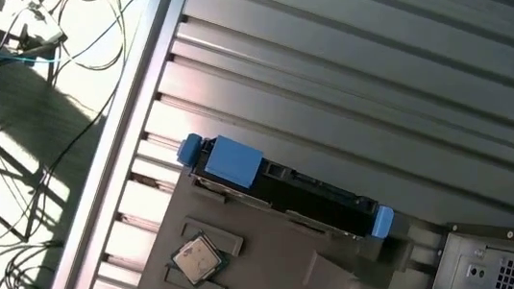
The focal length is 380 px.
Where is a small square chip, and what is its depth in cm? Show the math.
Location: (197, 259)
Endpoints: (182, 272), (214, 246)
Size in the image = sqrt((214 - 182)^2 + (272 - 246)^2) = 41 px
True size: about 3.6 cm
Distance = focal length * true size / size in the image = 380 * 3.6 / 41 = 33.4 cm
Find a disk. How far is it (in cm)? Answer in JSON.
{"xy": [314, 203], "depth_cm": 20.5}
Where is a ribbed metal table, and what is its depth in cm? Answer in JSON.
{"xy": [373, 76], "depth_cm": 36.8}
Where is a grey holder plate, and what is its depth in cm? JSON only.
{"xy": [261, 272], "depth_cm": 34.9}
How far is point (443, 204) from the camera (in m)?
0.364
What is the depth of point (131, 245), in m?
0.356
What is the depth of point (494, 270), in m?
0.301
